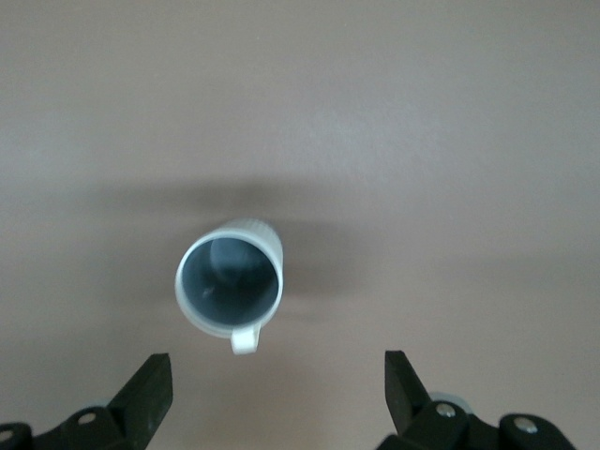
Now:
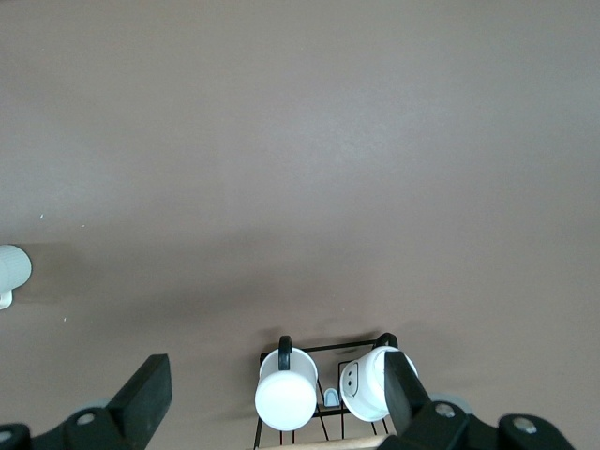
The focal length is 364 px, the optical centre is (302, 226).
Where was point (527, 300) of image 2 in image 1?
out of view
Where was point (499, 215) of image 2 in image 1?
[535, 350]
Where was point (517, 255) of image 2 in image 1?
[554, 413]
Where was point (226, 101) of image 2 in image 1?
[112, 114]
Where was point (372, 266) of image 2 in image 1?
[326, 403]
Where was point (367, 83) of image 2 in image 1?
[353, 115]
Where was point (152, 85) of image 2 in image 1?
out of view
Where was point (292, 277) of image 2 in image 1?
[199, 403]
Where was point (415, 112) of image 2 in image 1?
[428, 173]
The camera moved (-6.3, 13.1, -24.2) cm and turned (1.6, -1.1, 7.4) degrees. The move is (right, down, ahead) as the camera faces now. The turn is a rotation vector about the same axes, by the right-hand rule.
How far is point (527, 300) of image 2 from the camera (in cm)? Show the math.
Same point in image 1: out of view, so can't triangulate
Depth: about 64.7 cm
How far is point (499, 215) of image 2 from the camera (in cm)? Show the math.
Same point in image 1: (535, 350)
Lens distortion: small
Without the rotation = (535, 350) rotated by (-1.6, 1.1, -7.4) degrees = (562, 331)
Disparity in y = 331 - 215 = 116 px
Pixels from centre = 331 - 226 = 105 px
Depth = (focal length * move down - pixels from centre * move ahead) / disparity = (364 * 13.1 - 105 * (-24.2)) / 116 = (4768.4 - (-2541)) / 116 = 7309.4 / 116 = 63.0 cm
